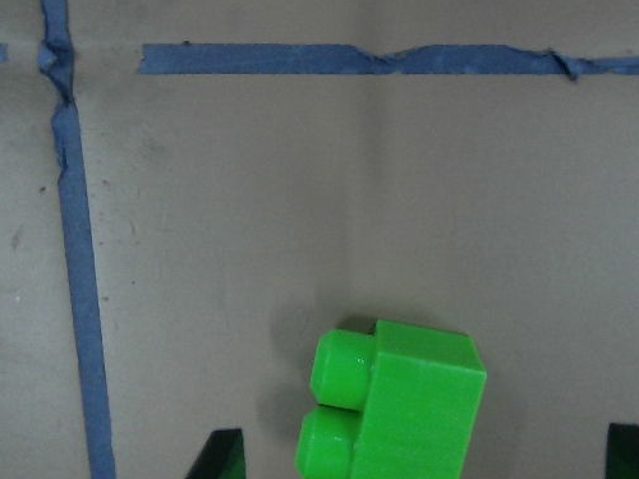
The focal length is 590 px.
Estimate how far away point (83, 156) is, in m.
0.21
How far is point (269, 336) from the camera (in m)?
0.23
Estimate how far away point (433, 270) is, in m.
0.22
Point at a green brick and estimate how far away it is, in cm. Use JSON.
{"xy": [396, 390], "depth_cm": 19.9}
